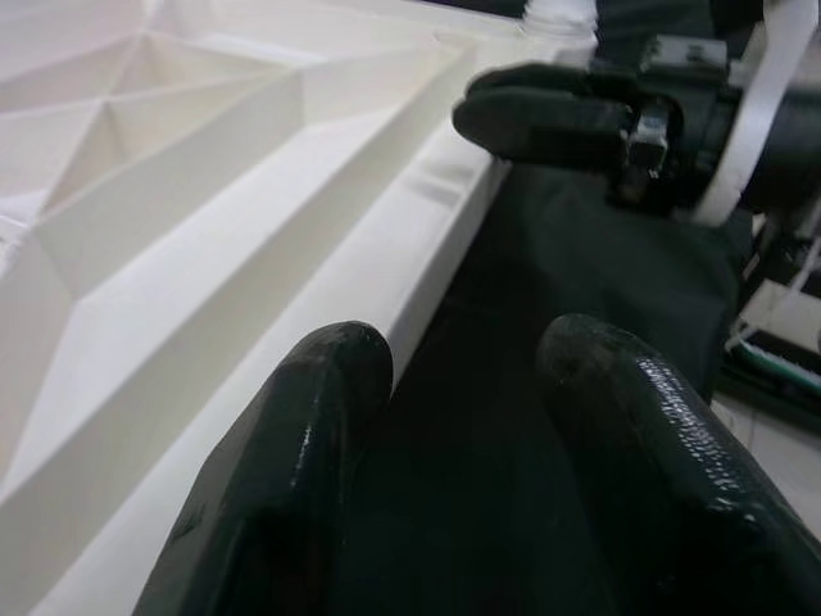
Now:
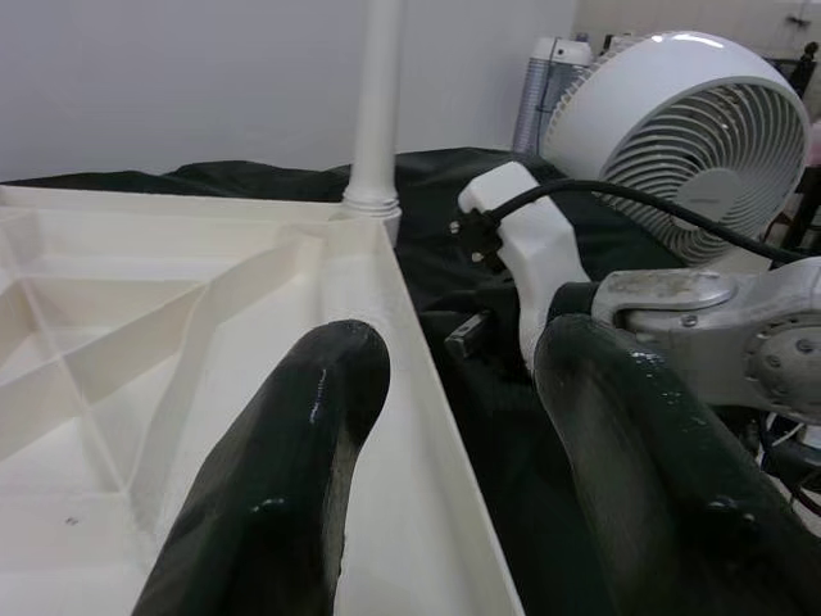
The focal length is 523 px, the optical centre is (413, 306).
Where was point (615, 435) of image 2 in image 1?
on the gripper
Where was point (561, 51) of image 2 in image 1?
out of view
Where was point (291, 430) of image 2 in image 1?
on the gripper
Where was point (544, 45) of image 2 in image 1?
out of view
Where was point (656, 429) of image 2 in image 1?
on the gripper
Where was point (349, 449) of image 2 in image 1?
on the gripper
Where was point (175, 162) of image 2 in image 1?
out of view
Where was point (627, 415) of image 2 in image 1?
on the gripper
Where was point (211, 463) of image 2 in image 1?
on the gripper
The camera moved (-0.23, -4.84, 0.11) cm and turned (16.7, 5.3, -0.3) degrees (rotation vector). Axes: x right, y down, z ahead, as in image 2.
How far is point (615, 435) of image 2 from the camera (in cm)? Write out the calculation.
Match in image 1: it moves with the camera, so can't triangulate
Estimated depth ~ 7.0 cm
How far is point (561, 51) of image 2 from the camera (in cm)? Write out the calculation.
Match in image 1: out of view, so can't triangulate
Estimated depth ~ 75.9 cm
